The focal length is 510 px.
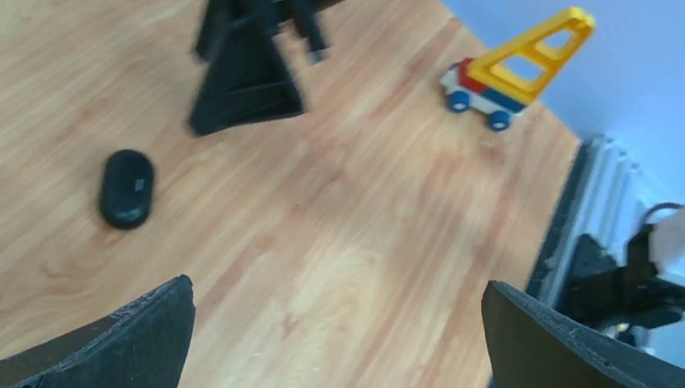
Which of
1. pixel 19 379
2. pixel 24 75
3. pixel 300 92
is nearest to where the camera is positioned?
pixel 19 379

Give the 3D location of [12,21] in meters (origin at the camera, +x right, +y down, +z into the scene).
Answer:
(-0.270, -0.140, 0.421)

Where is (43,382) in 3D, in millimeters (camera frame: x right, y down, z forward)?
(-45, 28, 73)

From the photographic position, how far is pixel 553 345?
10.0 centimetres

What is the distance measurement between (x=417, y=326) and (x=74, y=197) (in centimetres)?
32.1

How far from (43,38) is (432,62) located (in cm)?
43.3

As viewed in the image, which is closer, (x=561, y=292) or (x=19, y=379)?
(x=19, y=379)

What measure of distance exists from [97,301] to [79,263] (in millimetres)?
32

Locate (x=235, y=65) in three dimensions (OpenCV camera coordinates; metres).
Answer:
(-0.061, -0.073, 0.295)

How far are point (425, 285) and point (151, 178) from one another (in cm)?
28.0

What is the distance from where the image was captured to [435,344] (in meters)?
0.487

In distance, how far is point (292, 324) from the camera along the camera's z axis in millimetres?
428

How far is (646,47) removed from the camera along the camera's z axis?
27.07 inches

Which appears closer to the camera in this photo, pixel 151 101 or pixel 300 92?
pixel 300 92

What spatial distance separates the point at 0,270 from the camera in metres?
0.344

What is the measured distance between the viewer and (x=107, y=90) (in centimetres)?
43.7

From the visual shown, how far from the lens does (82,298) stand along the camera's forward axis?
36.1 cm

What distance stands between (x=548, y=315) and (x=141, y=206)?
0.341 meters

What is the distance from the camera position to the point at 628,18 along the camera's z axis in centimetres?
67.7

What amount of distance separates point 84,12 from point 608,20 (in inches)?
24.88

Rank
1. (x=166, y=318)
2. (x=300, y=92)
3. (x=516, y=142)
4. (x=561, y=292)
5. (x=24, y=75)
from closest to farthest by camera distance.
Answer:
(x=166, y=318) → (x=300, y=92) → (x=24, y=75) → (x=561, y=292) → (x=516, y=142)

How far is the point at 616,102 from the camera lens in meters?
0.755

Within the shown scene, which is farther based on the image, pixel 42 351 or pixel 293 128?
pixel 293 128
